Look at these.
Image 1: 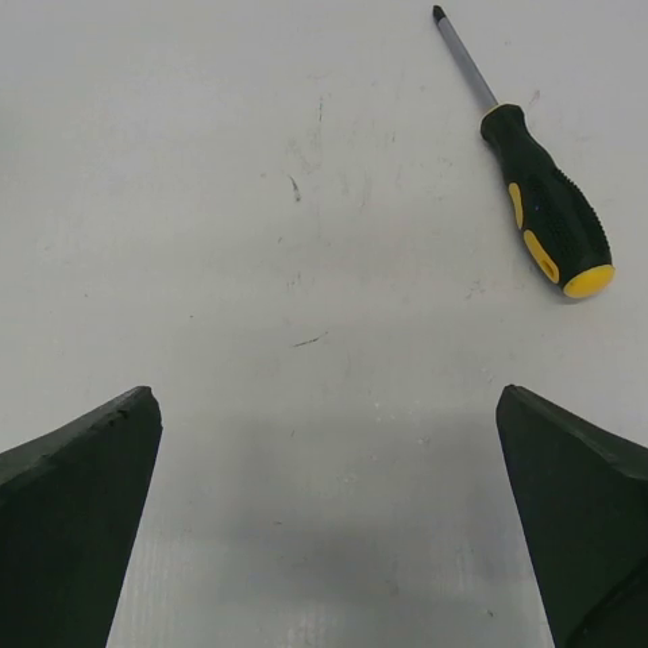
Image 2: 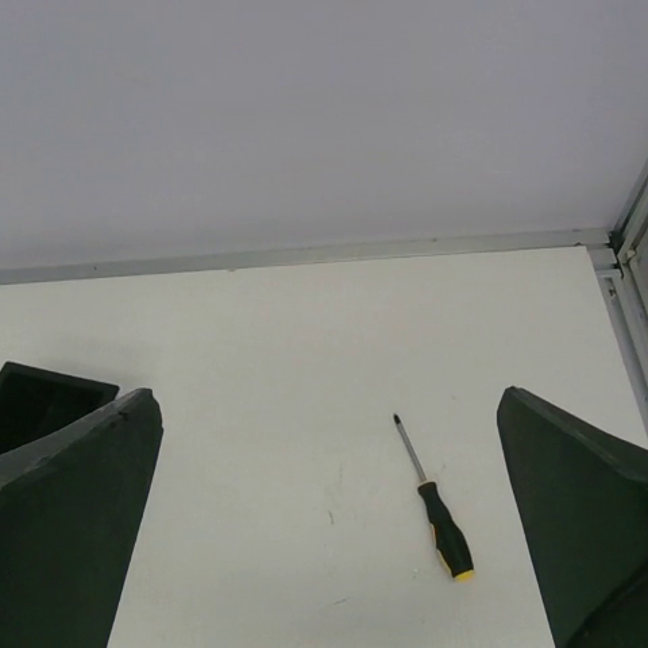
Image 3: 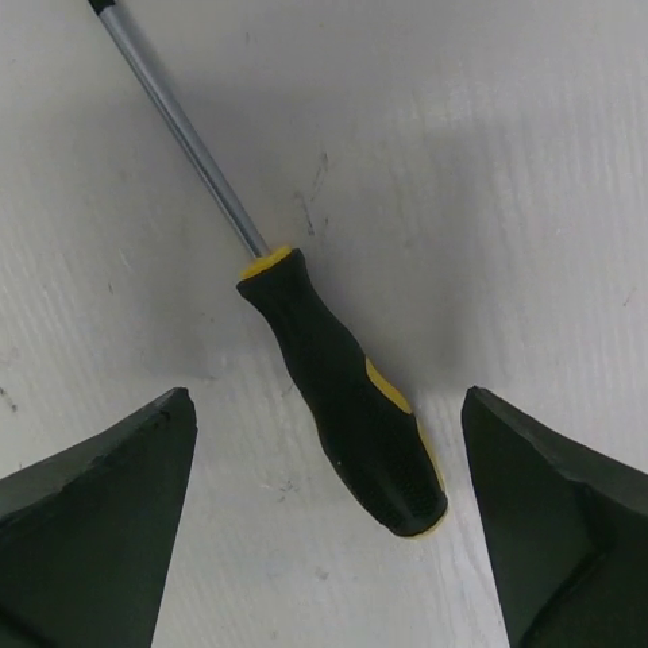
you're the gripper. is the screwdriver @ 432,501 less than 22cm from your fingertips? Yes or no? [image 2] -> No
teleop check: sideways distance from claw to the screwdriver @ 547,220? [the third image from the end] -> Right by 7.5cm
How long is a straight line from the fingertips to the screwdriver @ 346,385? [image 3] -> 1.0cm
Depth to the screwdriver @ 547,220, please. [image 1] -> 20.4cm
